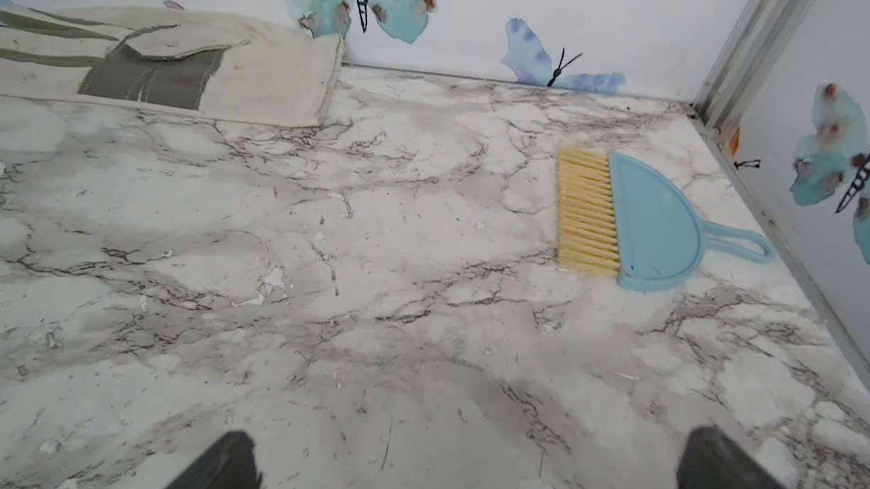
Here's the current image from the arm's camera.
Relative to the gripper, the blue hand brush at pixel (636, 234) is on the right.
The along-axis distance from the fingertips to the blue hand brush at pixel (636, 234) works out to 0.224 metres.
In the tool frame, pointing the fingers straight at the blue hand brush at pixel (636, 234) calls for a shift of 0.122 metres right and 0.088 metres down.
